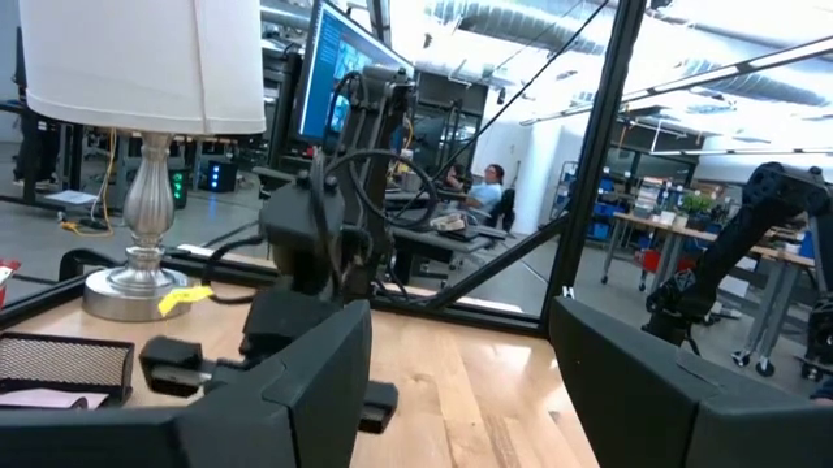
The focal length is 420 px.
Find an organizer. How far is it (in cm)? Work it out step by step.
Pixel: (56, 363)
Edges: (63, 390), (68, 337)
Size in pixels = √((68 - 63)² + (390 - 337)²) = 53 px
True size ≈ 4.8 cm
Depth = focal length × true size / size in pixels = 420 × 4.8 / 53 = 38.0 cm
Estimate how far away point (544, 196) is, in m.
4.751
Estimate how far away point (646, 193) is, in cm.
427.4
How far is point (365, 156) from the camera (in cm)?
43.5
